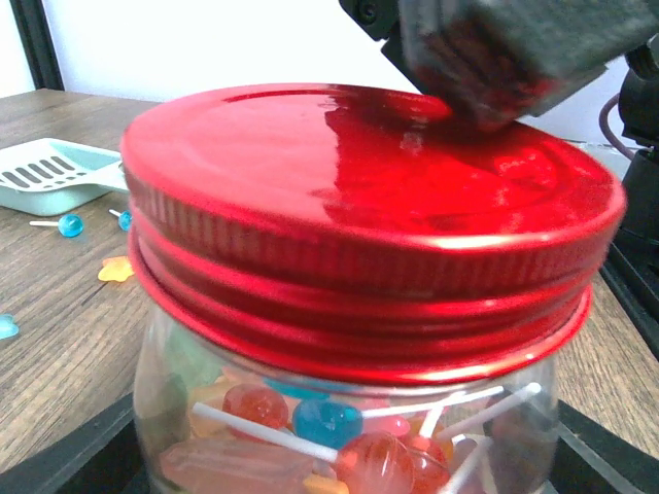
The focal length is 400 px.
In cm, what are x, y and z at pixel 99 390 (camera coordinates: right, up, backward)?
(-8.6, -5.1, -14.7)

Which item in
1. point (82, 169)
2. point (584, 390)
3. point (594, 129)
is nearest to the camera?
point (584, 390)

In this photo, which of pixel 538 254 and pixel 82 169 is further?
pixel 82 169

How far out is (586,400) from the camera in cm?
16.2

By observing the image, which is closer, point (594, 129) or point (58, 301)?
point (58, 301)

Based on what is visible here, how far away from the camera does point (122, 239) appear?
8.93 inches

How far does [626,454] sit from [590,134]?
0.62 m

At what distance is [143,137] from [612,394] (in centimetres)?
19.5

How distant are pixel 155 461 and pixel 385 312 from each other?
42 millimetres

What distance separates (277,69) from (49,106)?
1.096 ft

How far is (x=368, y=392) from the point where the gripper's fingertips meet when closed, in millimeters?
49

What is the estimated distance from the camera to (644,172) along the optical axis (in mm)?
280

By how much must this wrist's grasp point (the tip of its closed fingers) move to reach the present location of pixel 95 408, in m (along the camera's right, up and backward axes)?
(-0.085, -0.021, -0.046)

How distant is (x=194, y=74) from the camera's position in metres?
0.62

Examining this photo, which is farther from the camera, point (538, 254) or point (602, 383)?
point (602, 383)

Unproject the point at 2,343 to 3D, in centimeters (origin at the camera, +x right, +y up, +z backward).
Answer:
(-13.3, -3.7, -16.0)

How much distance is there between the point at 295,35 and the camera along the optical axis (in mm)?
561

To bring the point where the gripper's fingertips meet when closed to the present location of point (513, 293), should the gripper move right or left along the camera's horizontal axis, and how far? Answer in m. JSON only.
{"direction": "right", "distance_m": 0.019}

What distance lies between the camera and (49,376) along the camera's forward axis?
0.15 m

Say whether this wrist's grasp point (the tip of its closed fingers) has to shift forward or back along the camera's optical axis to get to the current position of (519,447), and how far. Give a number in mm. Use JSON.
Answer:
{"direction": "back", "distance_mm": 37}

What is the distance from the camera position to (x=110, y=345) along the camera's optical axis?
0.16 metres

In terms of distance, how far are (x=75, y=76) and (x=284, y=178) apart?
31.53 inches

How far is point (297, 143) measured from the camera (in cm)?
5.8

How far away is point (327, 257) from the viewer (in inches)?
1.56

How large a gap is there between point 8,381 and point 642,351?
0.27m

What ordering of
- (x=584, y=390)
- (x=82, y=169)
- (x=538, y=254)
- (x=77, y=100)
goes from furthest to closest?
(x=77, y=100)
(x=82, y=169)
(x=584, y=390)
(x=538, y=254)

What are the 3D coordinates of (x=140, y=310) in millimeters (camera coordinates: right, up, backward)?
(-88, -27, -183)
